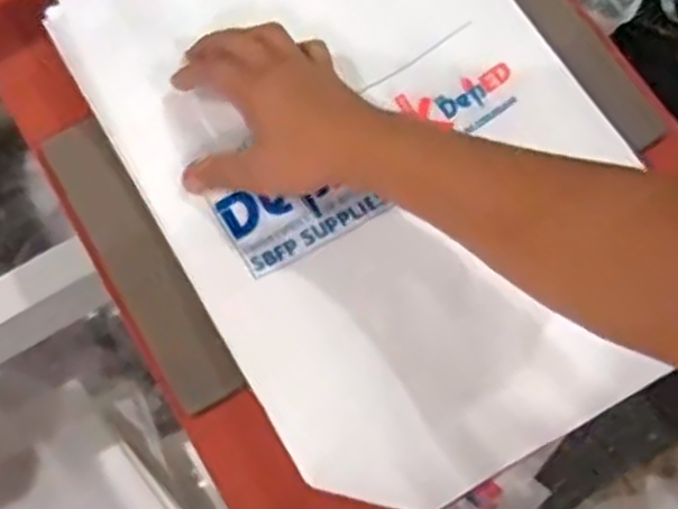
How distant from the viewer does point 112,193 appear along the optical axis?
593mm

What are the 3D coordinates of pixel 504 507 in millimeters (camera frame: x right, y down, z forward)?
(169, 259, 844)

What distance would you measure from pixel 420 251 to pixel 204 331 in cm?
15.6

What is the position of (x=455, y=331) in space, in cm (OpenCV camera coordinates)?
(7.7, 5.1, 55.1)

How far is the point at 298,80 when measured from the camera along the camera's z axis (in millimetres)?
532

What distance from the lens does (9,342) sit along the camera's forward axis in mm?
685

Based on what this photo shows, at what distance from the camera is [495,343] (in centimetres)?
54.8

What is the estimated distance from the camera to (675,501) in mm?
1397

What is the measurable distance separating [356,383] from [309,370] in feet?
0.10

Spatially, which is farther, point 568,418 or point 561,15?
point 561,15

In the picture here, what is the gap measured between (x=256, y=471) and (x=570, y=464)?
99.6cm

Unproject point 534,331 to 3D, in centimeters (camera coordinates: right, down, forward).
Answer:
(12.9, 5.1, 54.7)

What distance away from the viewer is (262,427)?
21.51 inches

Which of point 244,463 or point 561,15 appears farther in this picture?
point 561,15

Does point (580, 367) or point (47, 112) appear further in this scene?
point (47, 112)

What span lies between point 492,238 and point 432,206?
4.3 cm

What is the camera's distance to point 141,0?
611 mm

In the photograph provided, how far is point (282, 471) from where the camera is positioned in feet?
1.76

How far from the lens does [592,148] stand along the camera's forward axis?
56.4cm

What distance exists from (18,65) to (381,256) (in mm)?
308

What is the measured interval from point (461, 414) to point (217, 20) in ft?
1.10
